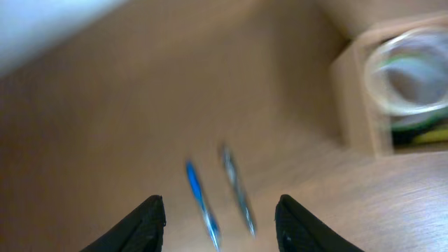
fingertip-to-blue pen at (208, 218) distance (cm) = 27.6
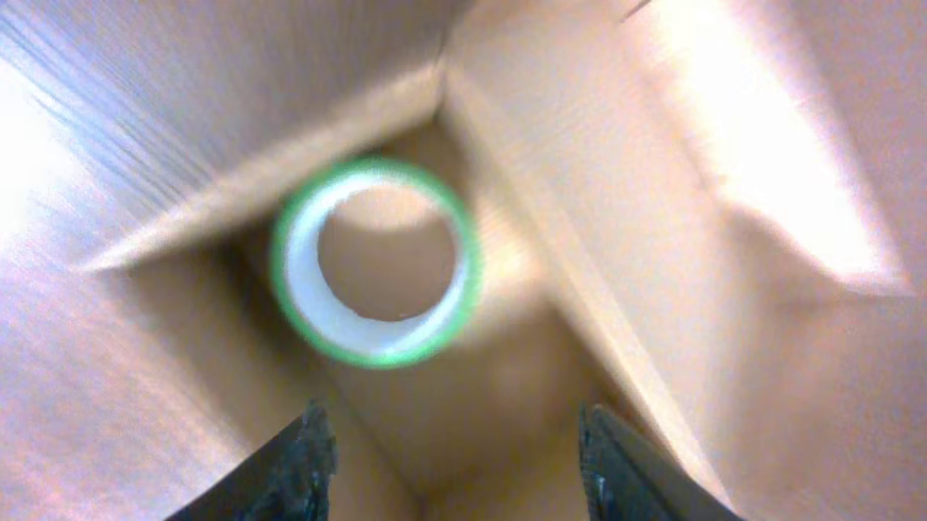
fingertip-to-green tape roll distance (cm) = 13.5
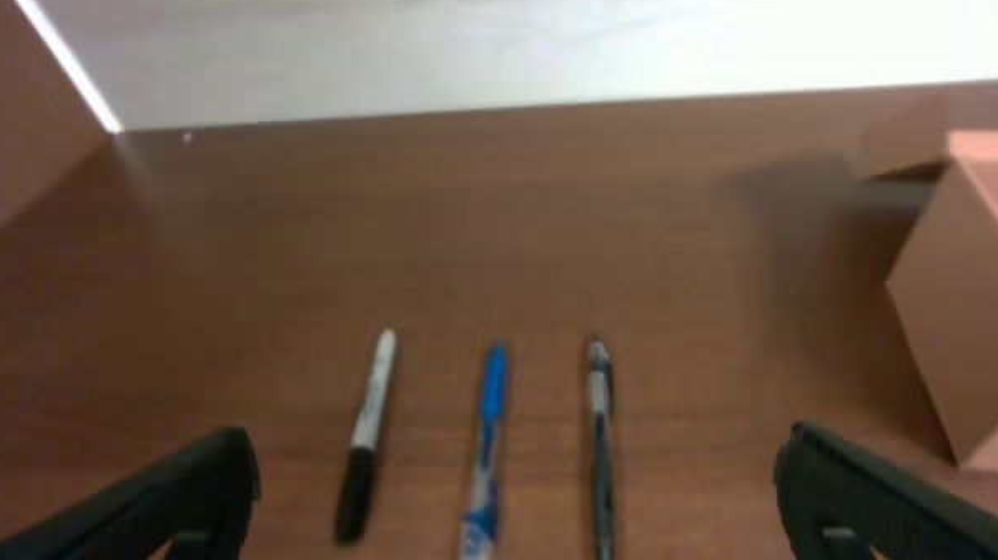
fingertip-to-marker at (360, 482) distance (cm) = 22.2
